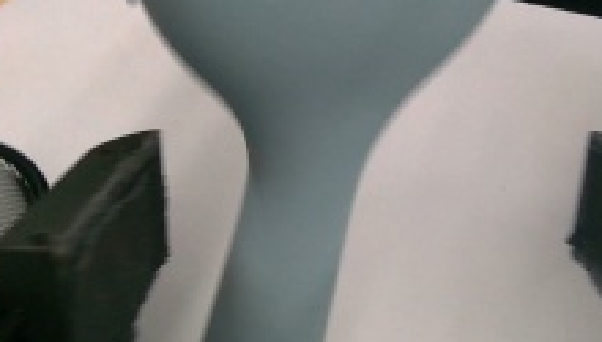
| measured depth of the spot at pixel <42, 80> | 38.8cm |
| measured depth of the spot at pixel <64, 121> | 36.2cm |
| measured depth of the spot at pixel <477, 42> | 43.1cm |
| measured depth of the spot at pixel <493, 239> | 31.2cm |
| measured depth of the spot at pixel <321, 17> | 8.1cm |
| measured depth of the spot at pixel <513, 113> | 37.9cm |
